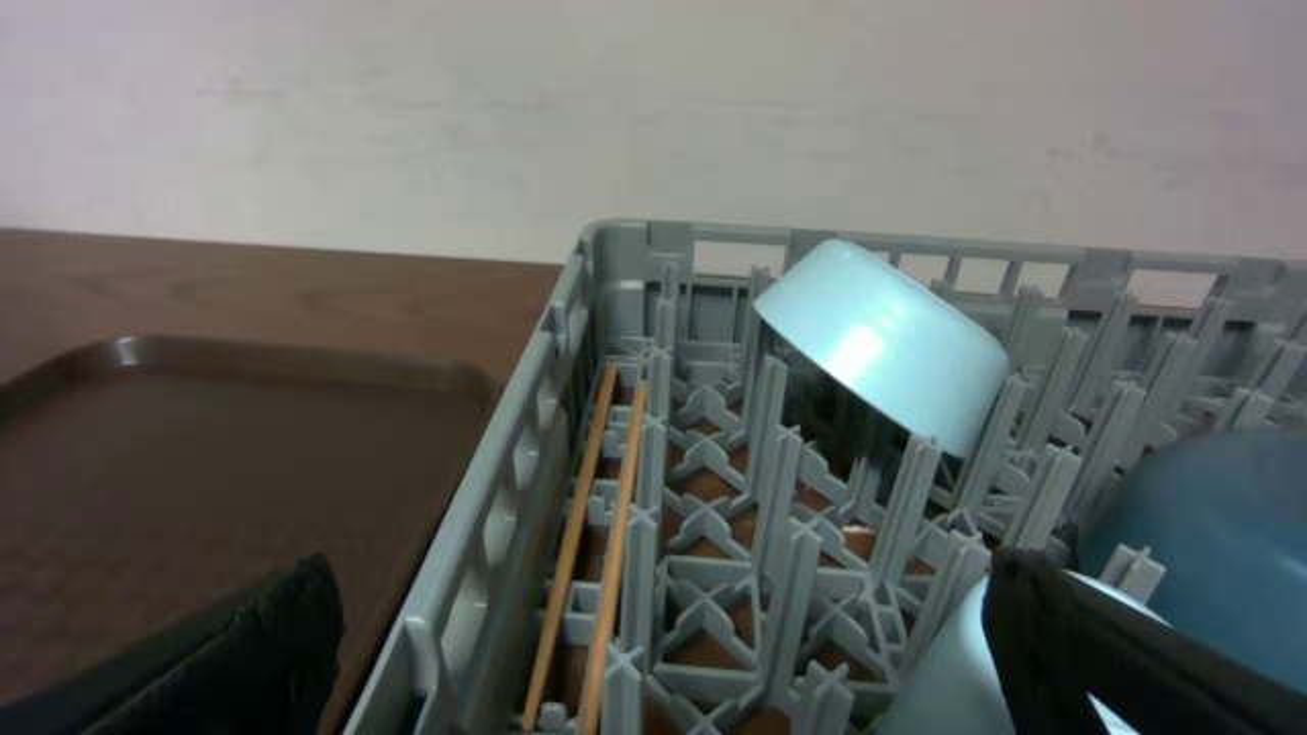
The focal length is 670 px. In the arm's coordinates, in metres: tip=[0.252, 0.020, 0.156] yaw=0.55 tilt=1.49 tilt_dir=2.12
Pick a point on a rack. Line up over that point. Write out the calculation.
Rack: at (501, 521)
Where the gripper would land: below the picture
Gap right in the picture ≈ -0.049 m
Gap up in the picture ≈ 0.106 m
Picture right, in the arm's axes = (cos(yaw), sin(yaw)) = (cos(0.55), sin(0.55)) = (0.853, 0.523)
Picture up, in the arm's axes = (-sin(yaw), cos(yaw)) = (-0.523, 0.853)
Move = gap right × picture right + gap up × picture up = -0.049 × (0.853, 0.523) + 0.106 × (-0.523, 0.853) = (-0.097, 0.065) m
Goal = tip + move = (0.252, 0.020) + (-0.097, 0.065) = (0.155, 0.085) m
Distance to move = √((-0.097)² + 0.065²) = 0.117 m
Already lined up (within 0.02 m)? 0.117 ≥ 0.02, so no
